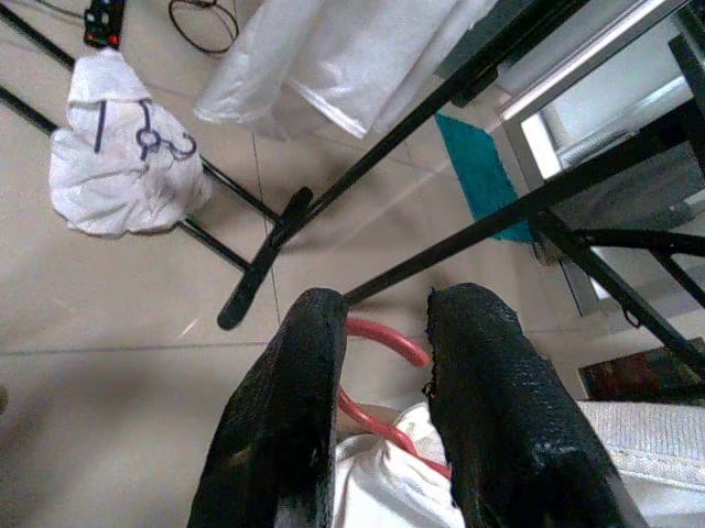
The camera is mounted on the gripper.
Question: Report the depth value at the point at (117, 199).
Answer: About 30.5 inches.

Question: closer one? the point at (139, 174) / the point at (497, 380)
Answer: The point at (497, 380).

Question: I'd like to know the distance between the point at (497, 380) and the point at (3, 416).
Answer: About 29.3 inches.

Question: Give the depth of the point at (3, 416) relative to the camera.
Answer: About 23.3 inches.

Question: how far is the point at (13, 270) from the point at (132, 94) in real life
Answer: About 15.8 inches.

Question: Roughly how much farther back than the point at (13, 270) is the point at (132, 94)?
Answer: About 7.5 inches.

